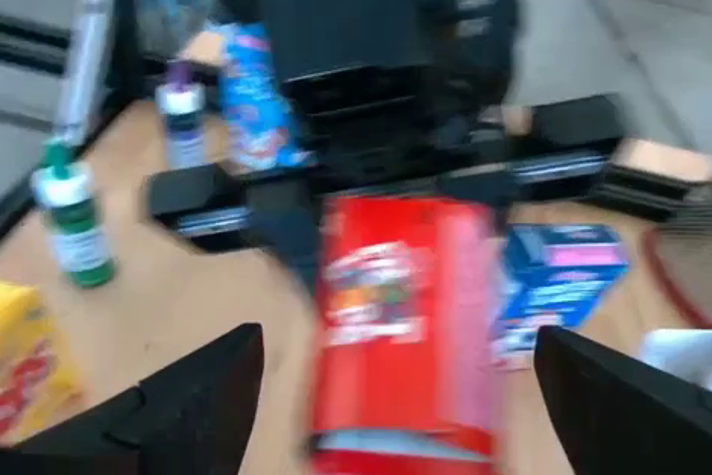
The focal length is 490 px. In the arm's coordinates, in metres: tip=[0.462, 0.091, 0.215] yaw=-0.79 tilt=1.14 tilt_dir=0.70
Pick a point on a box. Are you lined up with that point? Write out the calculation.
Box: pixel (398, 320)
Going straight down, the gripper lands at: (406, 345)
Gap right in the picture ≈ -0.003 m
Gap up in the picture ≈ 0.001 m
Picture right, in the arm's axes = (cos(yaw), sin(yaw)) = (cos(-0.79), sin(-0.79)) = (0.704, -0.710)
Picture up, in the arm's axes = (-sin(yaw), cos(yaw)) = (0.710, 0.704)
Move = gap right × picture right + gap up × picture up = -0.003 × (0.704, -0.710) + 0.001 × (0.710, 0.704) = (-0.001, 0.003) m
New position = tip + move = (0.462, 0.091) + (-0.001, 0.003) = (0.461, 0.094) m
Length of the move = √((-0.001)² + 0.003²) = 0.003 m
Lined up (within 0.02 m)? 0.003 < 0.02, so yes
